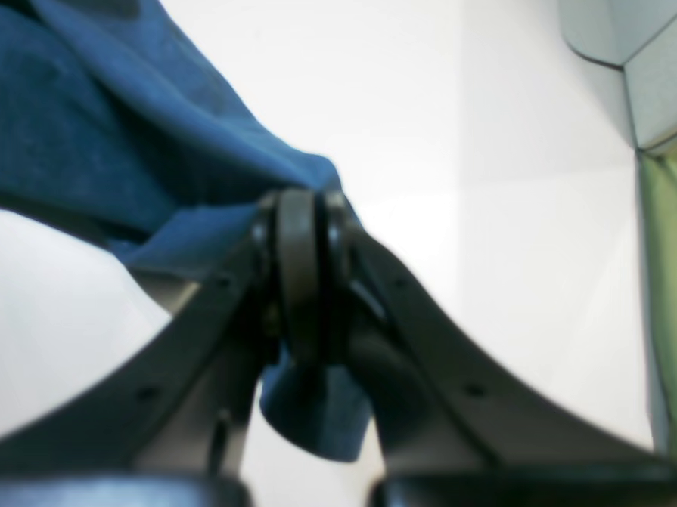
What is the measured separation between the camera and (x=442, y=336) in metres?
0.070

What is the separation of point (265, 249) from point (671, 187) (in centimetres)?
41.1

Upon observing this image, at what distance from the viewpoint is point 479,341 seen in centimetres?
27.7

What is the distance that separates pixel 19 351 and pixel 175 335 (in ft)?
0.622

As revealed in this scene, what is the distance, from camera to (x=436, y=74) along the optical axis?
0.349m

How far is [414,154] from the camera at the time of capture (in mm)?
314

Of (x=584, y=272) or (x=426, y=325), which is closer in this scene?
(x=426, y=325)

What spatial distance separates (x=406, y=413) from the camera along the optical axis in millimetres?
70

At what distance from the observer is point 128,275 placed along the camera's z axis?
0.219m

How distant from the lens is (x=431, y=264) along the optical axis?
0.286m

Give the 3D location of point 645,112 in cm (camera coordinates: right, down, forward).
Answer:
(27.2, -12.6, 38.2)

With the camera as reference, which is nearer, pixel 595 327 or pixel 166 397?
pixel 166 397

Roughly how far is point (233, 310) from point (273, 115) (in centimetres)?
24.1

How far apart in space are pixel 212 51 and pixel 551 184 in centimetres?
28.2

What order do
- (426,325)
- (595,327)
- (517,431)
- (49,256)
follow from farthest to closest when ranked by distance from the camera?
(595,327) → (49,256) → (426,325) → (517,431)

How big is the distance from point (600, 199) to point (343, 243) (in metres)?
0.337

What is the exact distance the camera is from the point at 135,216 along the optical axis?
0.213 meters

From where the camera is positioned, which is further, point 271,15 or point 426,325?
point 271,15

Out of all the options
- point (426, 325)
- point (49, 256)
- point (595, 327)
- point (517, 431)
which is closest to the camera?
point (517, 431)

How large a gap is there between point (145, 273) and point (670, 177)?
42.9cm

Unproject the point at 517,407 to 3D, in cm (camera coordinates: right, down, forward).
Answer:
(2.4, 2.0, 5.7)

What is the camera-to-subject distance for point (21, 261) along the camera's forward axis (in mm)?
213

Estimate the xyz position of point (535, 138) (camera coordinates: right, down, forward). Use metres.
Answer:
(0.164, -0.097, 0.357)
